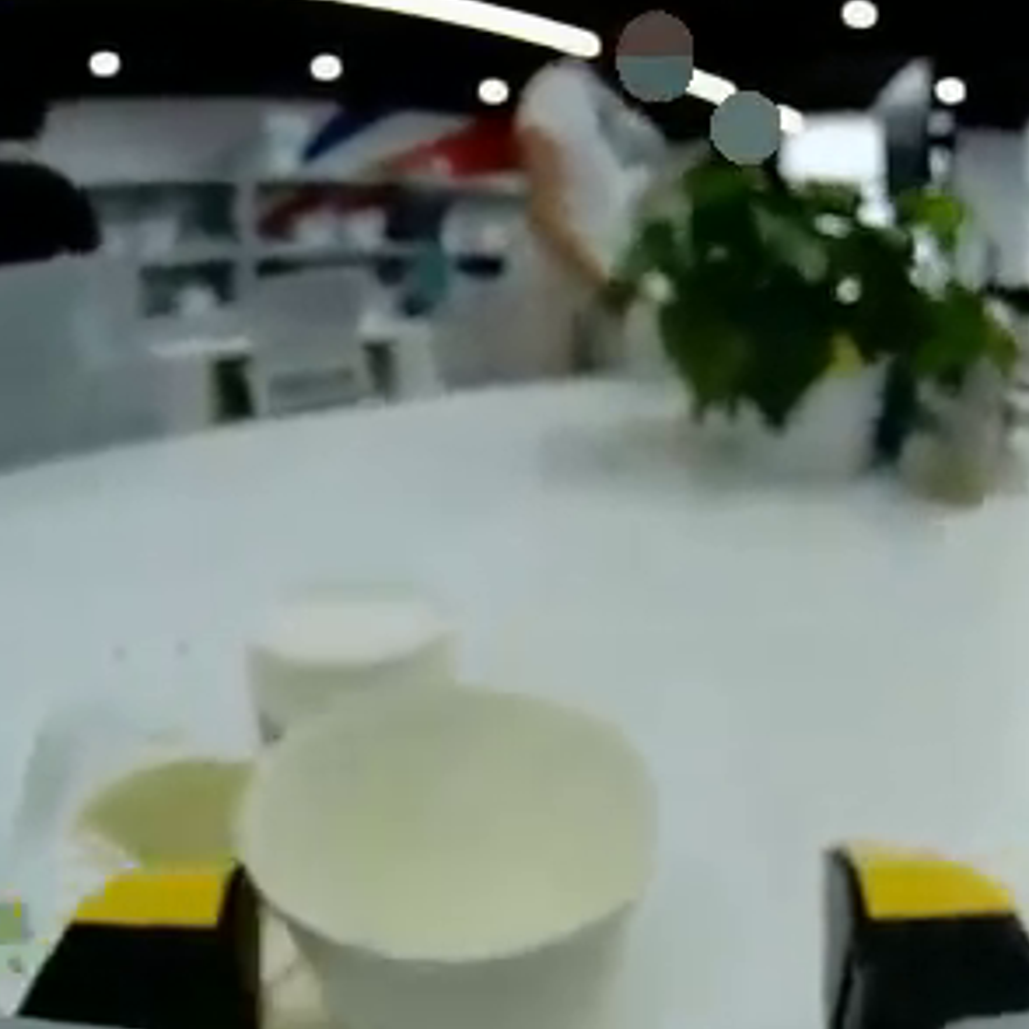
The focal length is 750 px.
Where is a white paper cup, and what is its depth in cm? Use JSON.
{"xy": [337, 645], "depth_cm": 17.3}
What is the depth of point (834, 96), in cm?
460.2
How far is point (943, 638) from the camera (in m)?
0.346
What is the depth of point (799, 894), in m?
0.194
